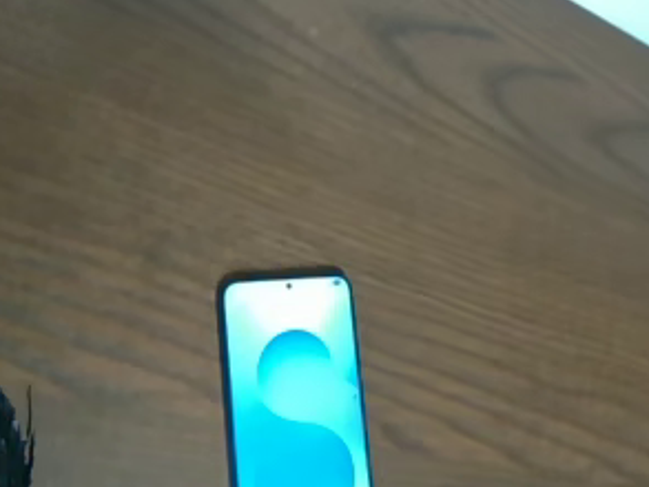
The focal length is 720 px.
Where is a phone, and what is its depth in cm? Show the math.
Location: (295, 412)
Edge pixels: (225, 438), (367, 427)
Span in the image = √((367 - 225)² + (438 - 427)²) = 142 px
Real span ≈ 7.6 cm
Depth = focal length × real span / span in the image = 720 × 7.6 / 142 = 38.5 cm
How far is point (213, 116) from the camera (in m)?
0.386
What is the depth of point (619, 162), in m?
0.555
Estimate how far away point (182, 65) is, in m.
0.383
